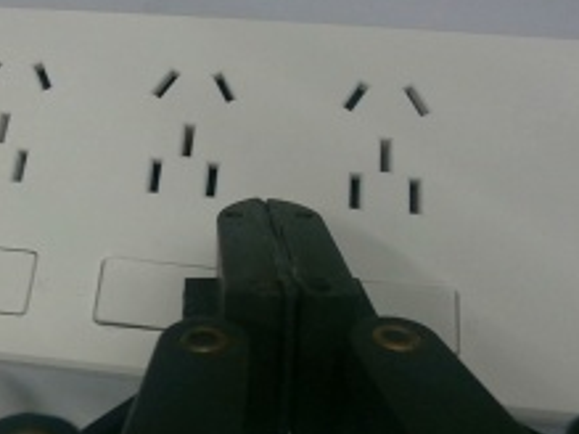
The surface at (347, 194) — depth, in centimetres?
Depth: 12.7 cm.

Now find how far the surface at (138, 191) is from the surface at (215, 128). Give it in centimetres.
Around 2.3 cm, point to point.

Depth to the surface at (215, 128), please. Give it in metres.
0.130 m from the camera.

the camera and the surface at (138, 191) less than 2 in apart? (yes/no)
No

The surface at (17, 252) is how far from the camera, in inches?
Depth: 4.6 in.

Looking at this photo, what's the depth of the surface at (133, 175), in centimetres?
It's roughly 12.5 cm from the lens.

